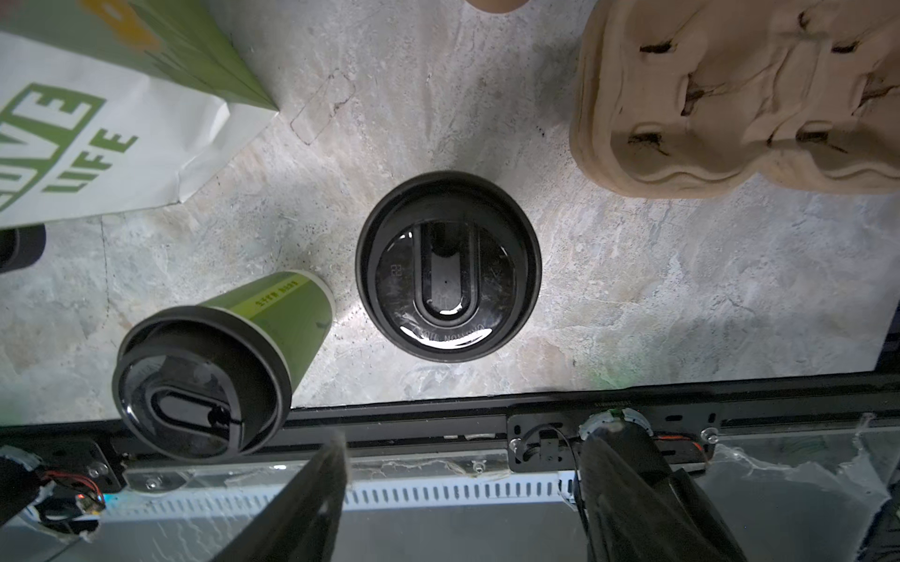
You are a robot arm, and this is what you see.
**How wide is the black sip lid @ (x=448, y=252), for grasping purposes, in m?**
About 0.09 m

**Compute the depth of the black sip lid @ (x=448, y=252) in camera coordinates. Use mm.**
About 135 mm

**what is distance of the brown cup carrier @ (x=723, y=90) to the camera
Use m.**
About 0.18 m

